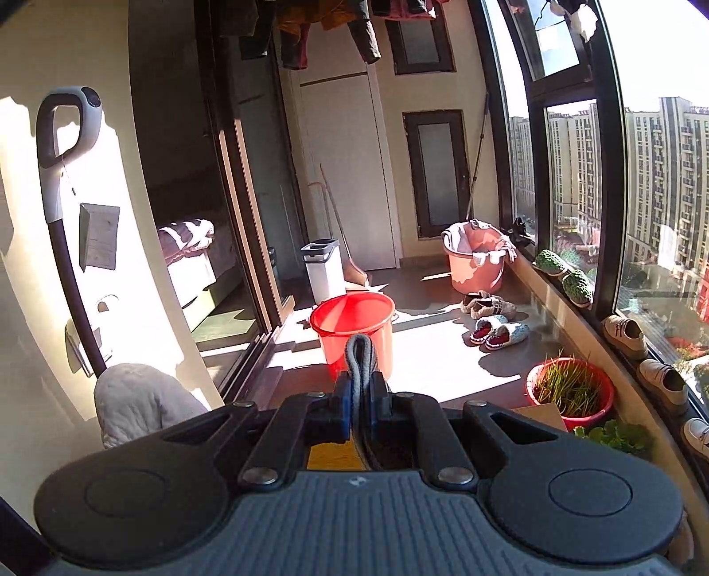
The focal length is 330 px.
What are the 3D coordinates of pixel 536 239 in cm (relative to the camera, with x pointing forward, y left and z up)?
(169.1, -101.9, 36.0)

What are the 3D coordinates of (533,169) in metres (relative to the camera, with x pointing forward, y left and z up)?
(1.509, -0.938, 0.710)

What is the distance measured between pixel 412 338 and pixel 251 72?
6.844 feet

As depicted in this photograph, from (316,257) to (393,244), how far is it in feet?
2.42

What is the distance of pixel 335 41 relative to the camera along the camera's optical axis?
180.4 centimetres

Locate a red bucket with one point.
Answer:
[355,328]

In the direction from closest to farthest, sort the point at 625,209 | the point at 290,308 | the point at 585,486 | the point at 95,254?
1. the point at 585,486
2. the point at 95,254
3. the point at 625,209
4. the point at 290,308

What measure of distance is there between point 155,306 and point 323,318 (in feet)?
2.30

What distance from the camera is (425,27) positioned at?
1.73m

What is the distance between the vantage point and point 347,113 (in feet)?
6.75

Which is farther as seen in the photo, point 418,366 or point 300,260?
point 300,260

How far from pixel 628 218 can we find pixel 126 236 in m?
1.55

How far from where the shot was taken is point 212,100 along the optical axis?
125.2 cm

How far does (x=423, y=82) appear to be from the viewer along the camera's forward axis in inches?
75.91

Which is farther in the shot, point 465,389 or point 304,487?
point 465,389

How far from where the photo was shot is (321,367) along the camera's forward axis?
58.55 inches

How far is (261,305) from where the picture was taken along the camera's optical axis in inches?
67.06

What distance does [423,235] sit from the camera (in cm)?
243.5

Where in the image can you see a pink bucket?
(477,262)
